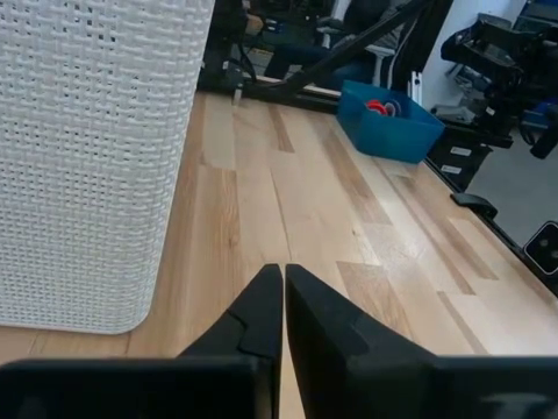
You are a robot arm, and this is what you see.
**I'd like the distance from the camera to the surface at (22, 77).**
5.4 inches from the camera.

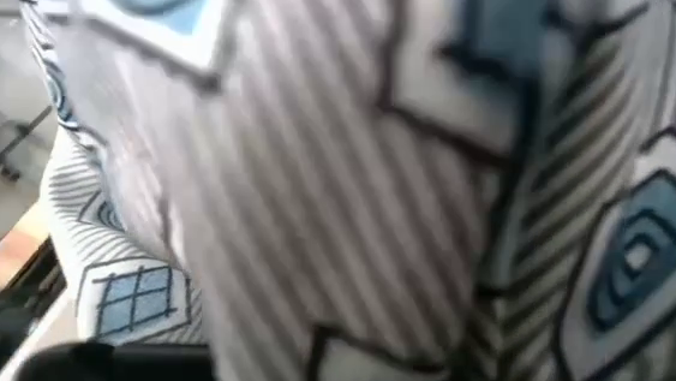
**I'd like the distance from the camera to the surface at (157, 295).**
3.7 inches from the camera.

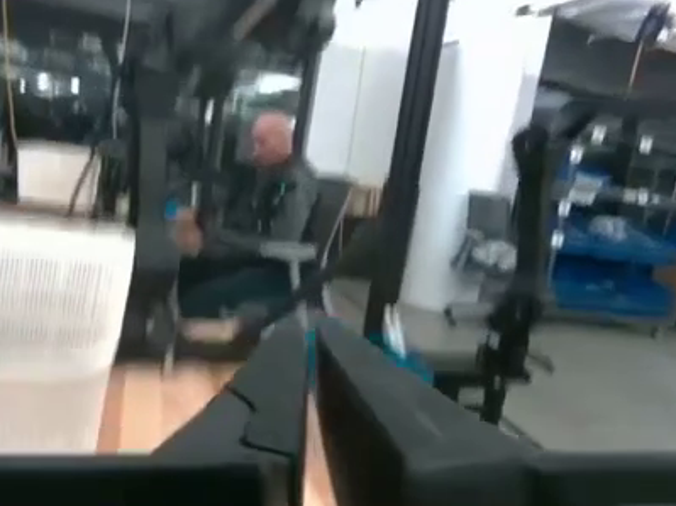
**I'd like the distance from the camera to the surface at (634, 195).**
207.1 inches from the camera.

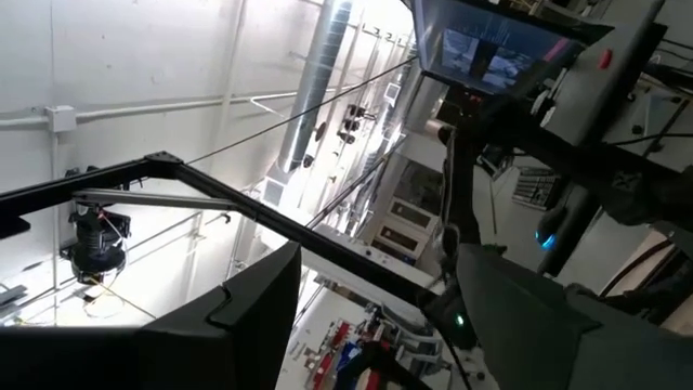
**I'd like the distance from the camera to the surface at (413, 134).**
219.4 inches from the camera.

